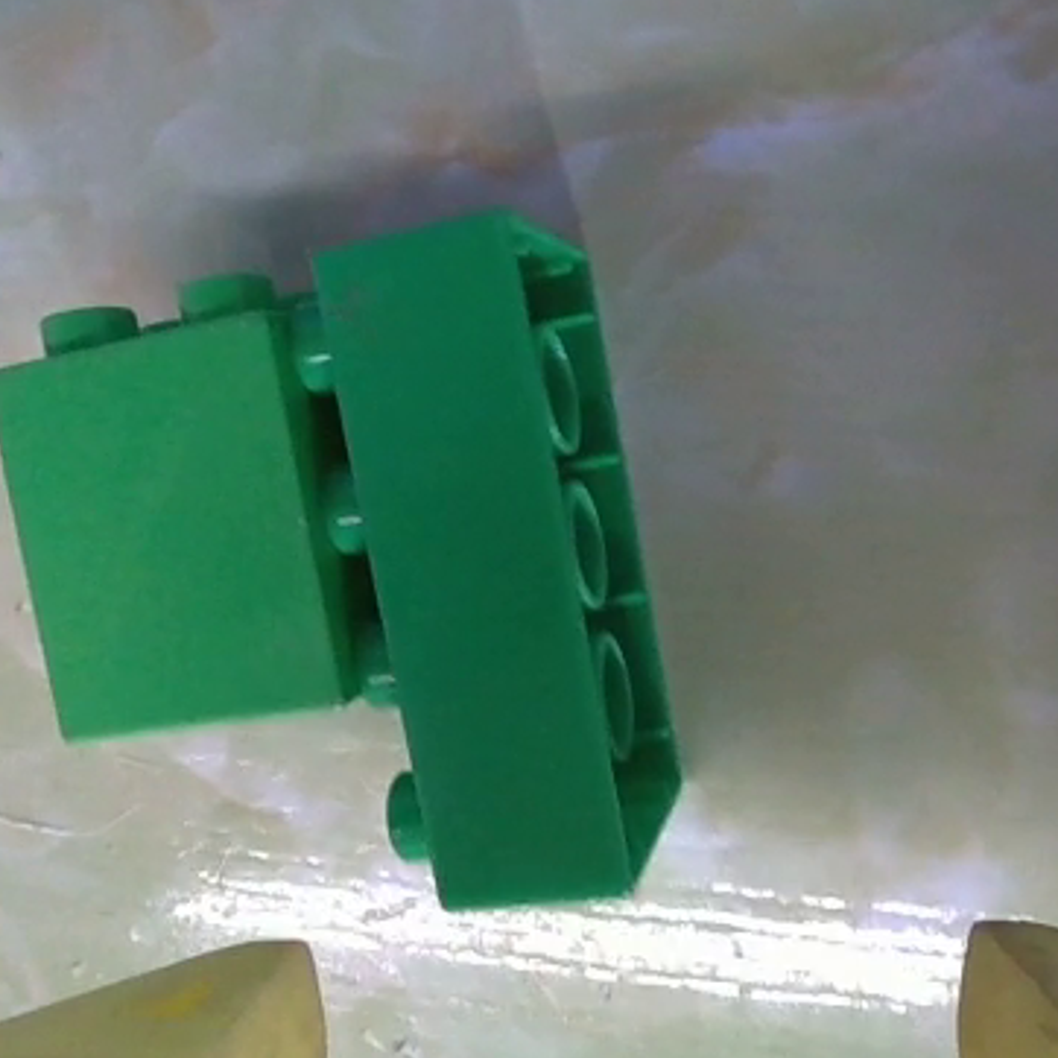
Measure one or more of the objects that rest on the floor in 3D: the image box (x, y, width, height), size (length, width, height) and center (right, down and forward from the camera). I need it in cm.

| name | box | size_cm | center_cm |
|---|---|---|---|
| green toy block | [310, 210, 371, 699] | [6.2, 2.4, 3.2] | [-0.2, 0.2, 12.0] |

